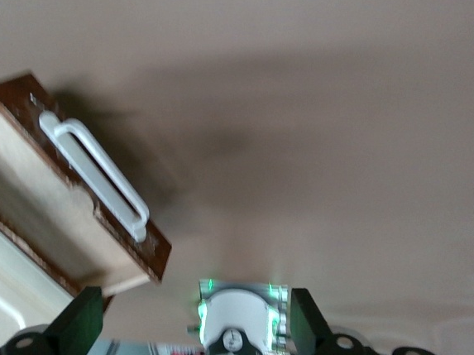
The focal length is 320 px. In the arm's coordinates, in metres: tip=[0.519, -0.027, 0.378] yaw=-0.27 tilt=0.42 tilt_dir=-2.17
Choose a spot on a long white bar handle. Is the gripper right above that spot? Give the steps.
Long white bar handle: at (58, 131)
Going straight down, the gripper lands at: (243, 75)
Offset right in the picture ≈ -0.214 m
Offset up in the picture ≈ -0.031 m
Picture right, in the arm's axes = (cos(yaw), sin(yaw)) = (cos(-0.27), sin(-0.27)) = (0.964, -0.267)
Picture up, in the arm's axes = (-sin(yaw), cos(yaw)) = (0.267, 0.964)
Move = offset right × picture right + offset up × picture up = -0.214 × (0.964, -0.267) + (-0.031) × (0.267, 0.964) = (-0.215, 0.027) m
Target = tip + move = (0.519, -0.027) + (-0.215, 0.027) = (0.304, 0.000) m
Distance to move = √((-0.215)² + 0.027²) = 0.217 m
Lined up (within 0.02 m)? 0.217 ≥ 0.02, so no
